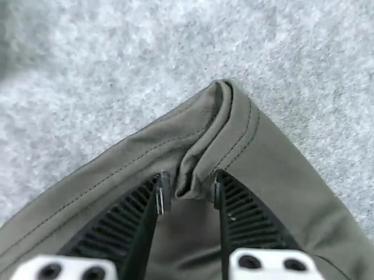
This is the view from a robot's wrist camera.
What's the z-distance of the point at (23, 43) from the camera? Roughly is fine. Roughly 11 centimeters from the viewpoint.
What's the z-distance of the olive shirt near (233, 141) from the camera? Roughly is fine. Roughly 13 centimeters from the viewpoint.
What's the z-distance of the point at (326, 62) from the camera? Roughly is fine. Roughly 14 centimeters from the viewpoint.
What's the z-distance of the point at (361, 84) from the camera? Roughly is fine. Roughly 14 centimeters from the viewpoint.
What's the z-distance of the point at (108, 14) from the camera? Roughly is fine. Roughly 11 centimeters from the viewpoint.
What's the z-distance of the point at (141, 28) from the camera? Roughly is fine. Roughly 11 centimeters from the viewpoint.
